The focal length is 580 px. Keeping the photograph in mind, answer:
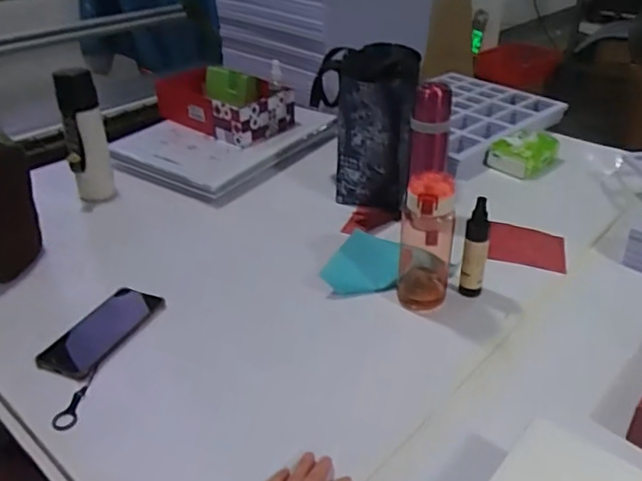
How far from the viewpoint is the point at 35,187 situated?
1000mm

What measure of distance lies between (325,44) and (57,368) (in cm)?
90.5

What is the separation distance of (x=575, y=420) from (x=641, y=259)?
38.0cm

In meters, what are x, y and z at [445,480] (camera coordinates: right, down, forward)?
(0.131, 0.251, 0.601)

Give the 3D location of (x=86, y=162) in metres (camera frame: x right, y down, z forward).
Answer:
(-0.447, -0.150, 1.130)

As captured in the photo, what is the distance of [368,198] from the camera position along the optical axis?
1089mm

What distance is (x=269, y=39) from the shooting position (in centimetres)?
141.3

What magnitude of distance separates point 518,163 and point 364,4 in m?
0.527

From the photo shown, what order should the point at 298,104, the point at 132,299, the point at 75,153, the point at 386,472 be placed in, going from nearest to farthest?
the point at 386,472, the point at 132,299, the point at 75,153, the point at 298,104

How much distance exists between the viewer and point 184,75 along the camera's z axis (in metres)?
1.418

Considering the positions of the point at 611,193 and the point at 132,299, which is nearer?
the point at 132,299

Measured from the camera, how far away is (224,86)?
1389mm

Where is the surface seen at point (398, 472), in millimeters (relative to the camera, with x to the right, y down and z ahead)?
(83, 248, 617)

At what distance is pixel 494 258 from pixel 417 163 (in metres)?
0.208

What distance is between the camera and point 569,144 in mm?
1266

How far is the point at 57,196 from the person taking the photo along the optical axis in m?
1.063

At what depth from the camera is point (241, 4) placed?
144.6 cm

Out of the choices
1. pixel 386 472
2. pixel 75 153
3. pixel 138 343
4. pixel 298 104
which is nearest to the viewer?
pixel 386 472

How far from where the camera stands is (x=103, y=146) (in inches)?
46.00

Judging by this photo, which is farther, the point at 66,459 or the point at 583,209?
the point at 583,209

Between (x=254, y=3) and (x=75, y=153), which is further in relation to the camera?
(x=254, y=3)

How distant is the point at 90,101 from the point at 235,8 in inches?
20.81

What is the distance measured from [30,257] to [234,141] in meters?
0.467
